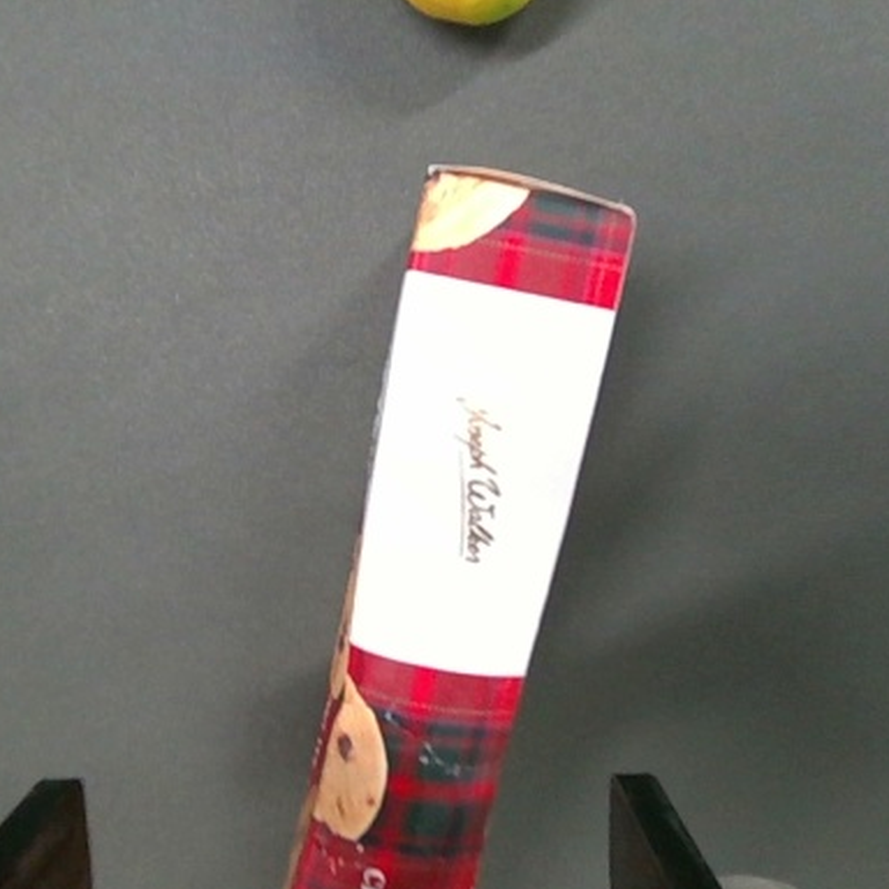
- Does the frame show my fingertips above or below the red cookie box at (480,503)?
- The fingertips appear below the red cookie box at (480,503) in the frame.
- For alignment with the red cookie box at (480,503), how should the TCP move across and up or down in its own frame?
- The sideways and vertical offset from the gripper's axis to the red cookie box at (480,503) is 0.026 metres to the right and 0.048 metres up.
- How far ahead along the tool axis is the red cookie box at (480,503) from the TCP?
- The red cookie box at (480,503) is 0.015 metres ahead.
